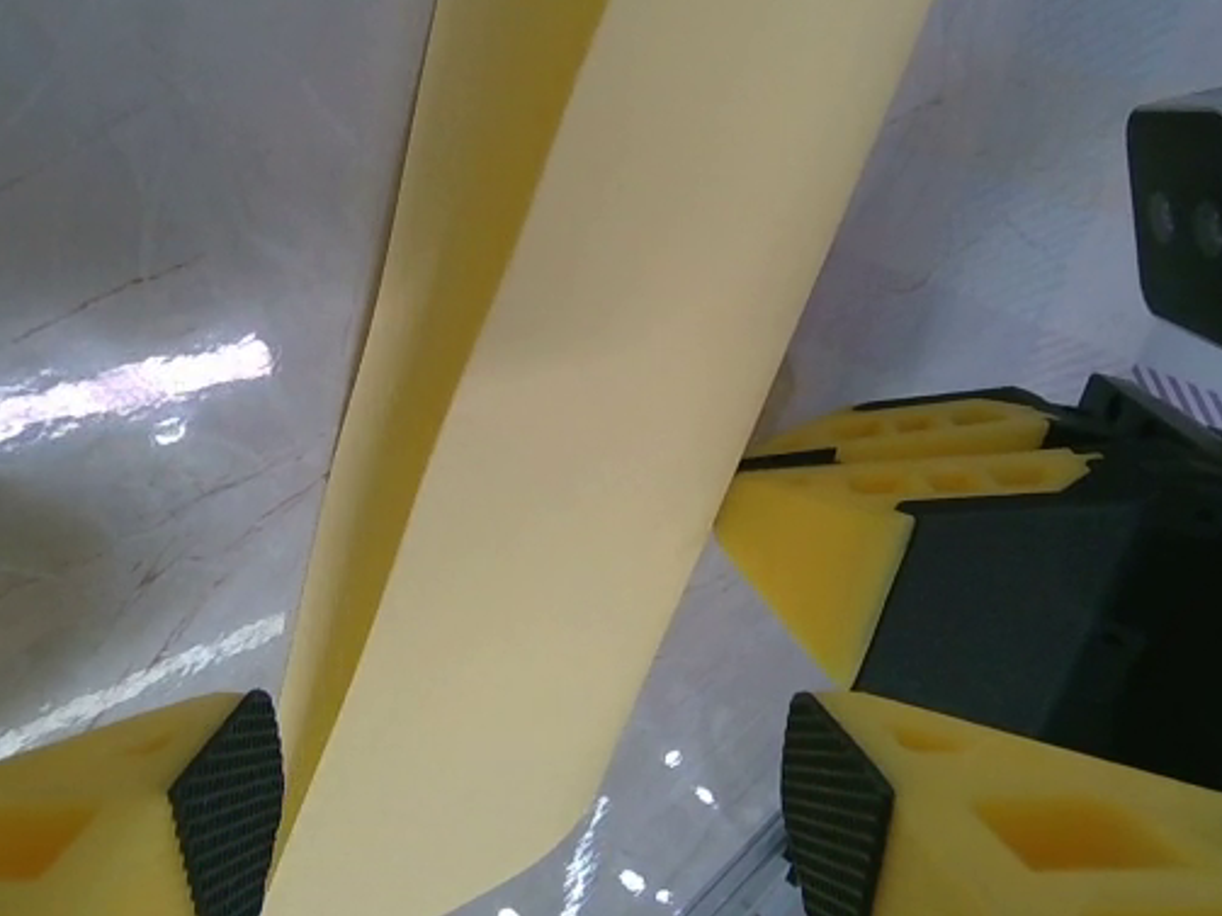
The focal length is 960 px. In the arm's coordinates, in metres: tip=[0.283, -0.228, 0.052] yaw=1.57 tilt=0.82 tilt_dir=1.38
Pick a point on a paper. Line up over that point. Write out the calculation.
Paper: pixel (640, 146)
Where the gripper would land: (305, 560)
Gap right in the picture ≈ 0.048 m
Gap up in the picture ≈ 0.040 m
Picture right, in the arm's axes = (cos(yaw), sin(yaw)) = (cos(1.57), sin(1.57)) = (0.001, 1.000)
Picture up, in the arm's axes = (-sin(yaw), cos(yaw)) = (-1.000, 0.001)
Move = gap right * picture right + gap up * picture up = 0.048 * (0.001, 1.000) + 0.040 * (-1.000, 0.001) = (-0.040, 0.048) m
Goal = tip + move = (0.283, -0.228) + (-0.040, 0.048) = (0.243, -0.180) m
Length of the move = sqrt((-0.040)^2 + 0.048^2) = 0.062 m
Lined up to begin with (within 0.02 m)? 0.062 >= 0.02, so no
